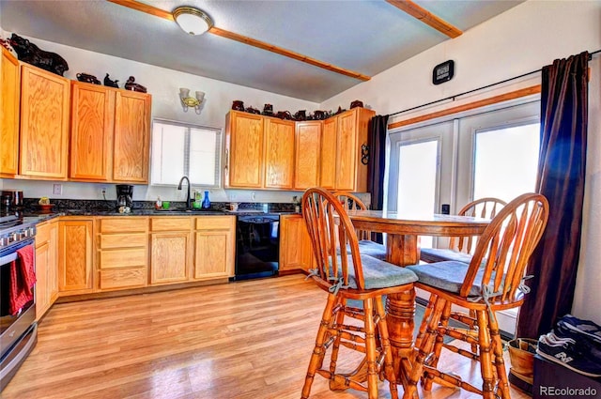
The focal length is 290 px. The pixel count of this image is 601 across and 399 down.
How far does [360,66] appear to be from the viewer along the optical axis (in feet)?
11.2

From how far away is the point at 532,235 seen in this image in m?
1.28

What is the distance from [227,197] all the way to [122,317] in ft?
6.55

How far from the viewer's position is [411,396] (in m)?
1.40

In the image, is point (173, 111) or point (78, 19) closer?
point (78, 19)

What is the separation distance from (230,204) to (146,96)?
1625 millimetres

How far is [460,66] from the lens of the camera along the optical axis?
2.70 m

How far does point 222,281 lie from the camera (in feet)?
11.5

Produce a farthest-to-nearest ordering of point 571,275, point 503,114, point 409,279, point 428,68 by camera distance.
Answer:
point 428,68, point 503,114, point 571,275, point 409,279

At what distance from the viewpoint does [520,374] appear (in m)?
1.70

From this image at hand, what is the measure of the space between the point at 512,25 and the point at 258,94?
308 centimetres

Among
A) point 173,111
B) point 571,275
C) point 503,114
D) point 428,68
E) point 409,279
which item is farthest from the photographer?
point 173,111

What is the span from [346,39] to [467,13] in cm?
103

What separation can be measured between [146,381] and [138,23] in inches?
116

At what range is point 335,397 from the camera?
1579 mm

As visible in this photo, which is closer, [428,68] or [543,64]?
[543,64]

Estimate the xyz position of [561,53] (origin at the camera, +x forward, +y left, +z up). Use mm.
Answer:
(2031, -1843, 1036)

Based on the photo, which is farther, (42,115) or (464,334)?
(42,115)

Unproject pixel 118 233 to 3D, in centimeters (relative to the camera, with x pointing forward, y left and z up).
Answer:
(291, 184, -34)

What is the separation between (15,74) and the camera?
7.86 feet

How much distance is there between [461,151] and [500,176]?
1.37 ft

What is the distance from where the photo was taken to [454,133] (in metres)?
2.78

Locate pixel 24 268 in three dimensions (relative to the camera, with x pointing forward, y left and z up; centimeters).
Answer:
(182, 175, -44)
